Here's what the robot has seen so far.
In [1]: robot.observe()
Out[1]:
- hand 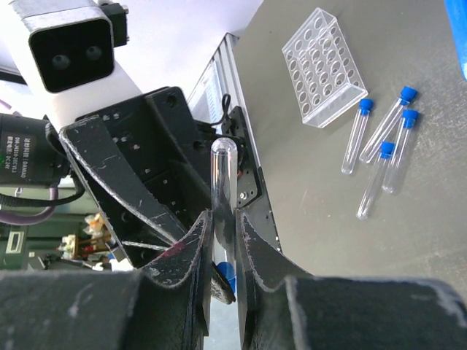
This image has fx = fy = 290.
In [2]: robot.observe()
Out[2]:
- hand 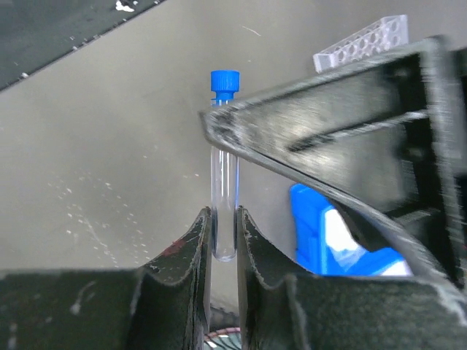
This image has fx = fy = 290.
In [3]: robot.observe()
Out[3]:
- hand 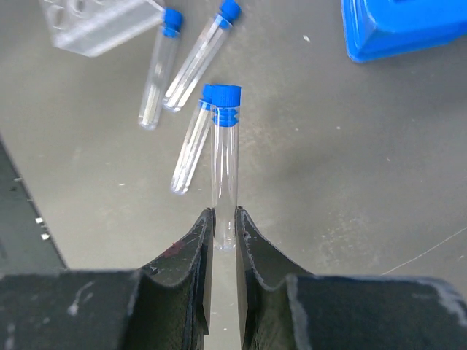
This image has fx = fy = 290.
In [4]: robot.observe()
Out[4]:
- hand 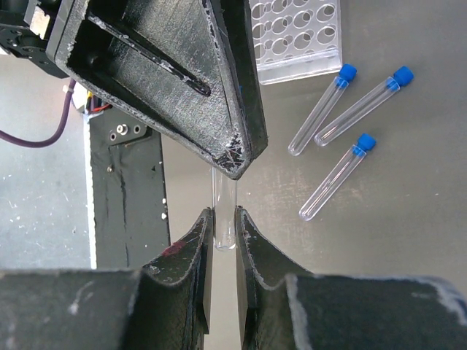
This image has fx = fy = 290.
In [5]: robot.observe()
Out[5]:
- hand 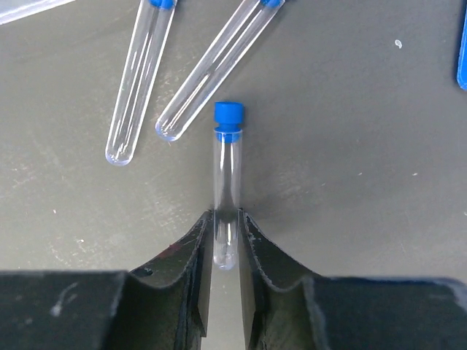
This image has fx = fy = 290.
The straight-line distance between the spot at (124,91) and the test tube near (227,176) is 6 cm.
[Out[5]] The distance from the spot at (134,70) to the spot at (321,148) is 9 cm.
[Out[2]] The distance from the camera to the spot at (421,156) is 11 cm.
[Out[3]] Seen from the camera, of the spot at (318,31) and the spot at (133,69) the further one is the spot at (133,69).
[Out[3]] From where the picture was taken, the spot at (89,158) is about 25 cm away.
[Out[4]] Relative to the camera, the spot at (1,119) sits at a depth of 49 cm.
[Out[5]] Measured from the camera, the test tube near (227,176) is 14 cm away.
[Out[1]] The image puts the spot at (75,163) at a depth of 16 cm.
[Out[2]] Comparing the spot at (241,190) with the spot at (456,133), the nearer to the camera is the spot at (456,133).
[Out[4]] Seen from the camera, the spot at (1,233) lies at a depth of 46 cm.
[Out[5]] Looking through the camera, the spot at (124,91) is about 13 cm away.
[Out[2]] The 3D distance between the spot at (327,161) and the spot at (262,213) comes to 35 cm.
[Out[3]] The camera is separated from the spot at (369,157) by 19 cm.
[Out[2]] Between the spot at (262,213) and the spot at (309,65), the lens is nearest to the spot at (309,65).
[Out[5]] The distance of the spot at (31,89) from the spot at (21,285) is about 13 cm.
